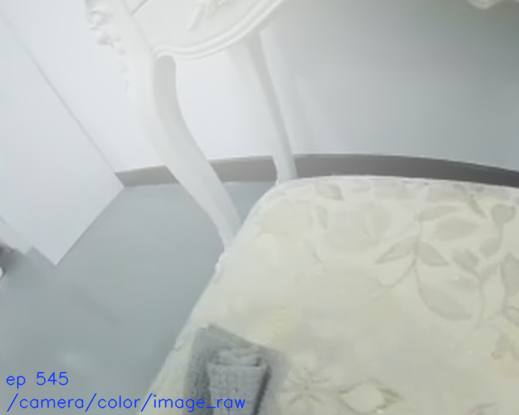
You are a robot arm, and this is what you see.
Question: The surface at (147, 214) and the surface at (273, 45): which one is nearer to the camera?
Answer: The surface at (273, 45)

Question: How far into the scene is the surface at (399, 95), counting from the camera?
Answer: 0.692m

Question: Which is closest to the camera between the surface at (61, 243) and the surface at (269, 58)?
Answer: The surface at (269, 58)

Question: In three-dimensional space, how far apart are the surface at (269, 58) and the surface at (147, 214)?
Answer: 0.833m

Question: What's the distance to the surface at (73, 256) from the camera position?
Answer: 1.240m

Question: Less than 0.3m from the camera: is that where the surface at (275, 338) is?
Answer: Yes

